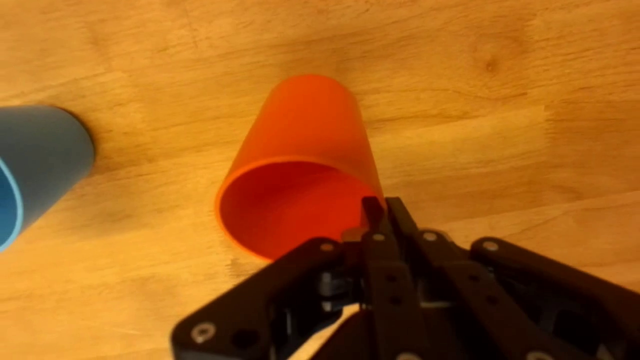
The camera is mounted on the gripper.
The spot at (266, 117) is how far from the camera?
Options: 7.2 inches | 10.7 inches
7.2 inches
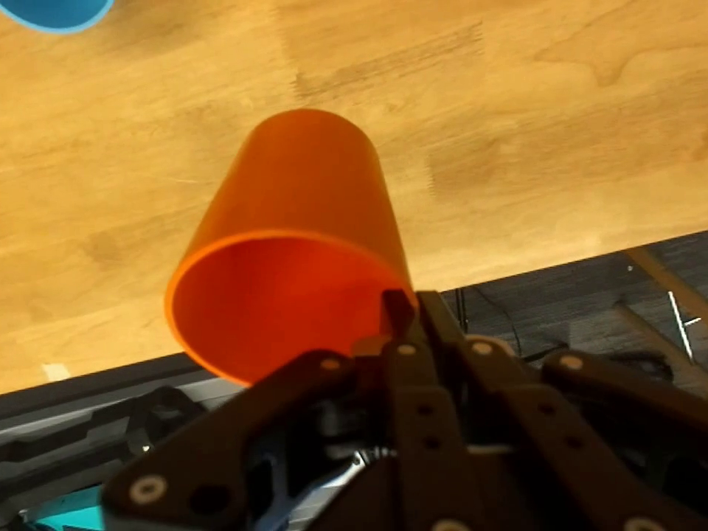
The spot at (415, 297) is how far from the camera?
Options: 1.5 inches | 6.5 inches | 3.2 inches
6.5 inches
